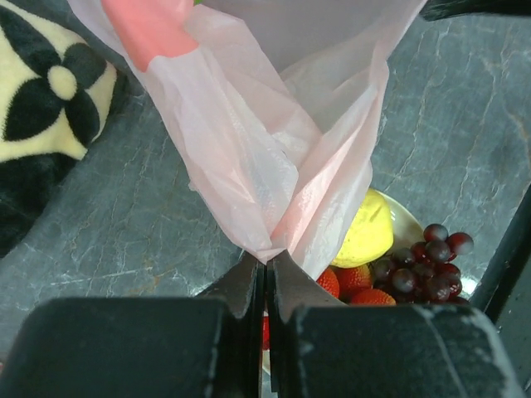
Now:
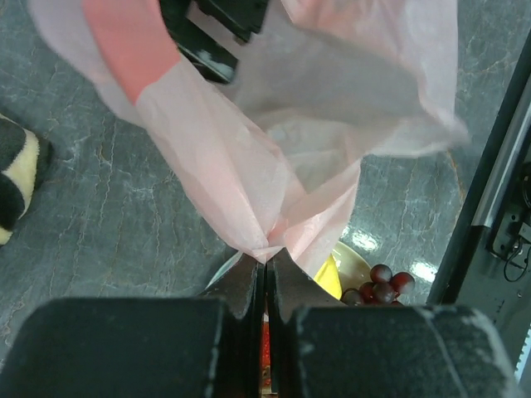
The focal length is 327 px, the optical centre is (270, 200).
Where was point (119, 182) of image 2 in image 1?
hidden
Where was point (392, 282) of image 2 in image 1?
[448, 241]
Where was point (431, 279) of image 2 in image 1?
[490, 254]
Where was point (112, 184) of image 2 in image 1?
hidden
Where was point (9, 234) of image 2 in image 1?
[85, 150]
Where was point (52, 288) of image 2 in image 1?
[114, 212]
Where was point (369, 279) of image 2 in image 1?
[422, 239]
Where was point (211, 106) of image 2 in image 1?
moved
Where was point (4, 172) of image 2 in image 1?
[87, 90]
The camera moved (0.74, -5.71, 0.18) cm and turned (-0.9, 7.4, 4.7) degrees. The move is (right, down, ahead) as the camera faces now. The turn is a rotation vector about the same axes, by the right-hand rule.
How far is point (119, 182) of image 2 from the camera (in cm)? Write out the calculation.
Same point in image 1: hidden, so can't triangulate
Estimated depth ≈ 30.1 cm
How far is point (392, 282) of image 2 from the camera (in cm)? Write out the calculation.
Same point in image 1: (448, 241)
Lens distortion: small
Without the rotation = (448, 241) rotated by (0.9, -7.4, -4.7) degrees = (399, 221)
Shift in y = 221 − 282 = -61 px
Pixels from centre = 221 − 200 = 21 px
Depth = (focal length × move down − pixels from centre × move ahead) ÷ shift = (327 × (-5.71) − 21 × 0.18) ÷ (-61) = (-1867.17 − 3.78) ÷ (-61) = -1870.95 ÷ (-61) = 30.7 cm
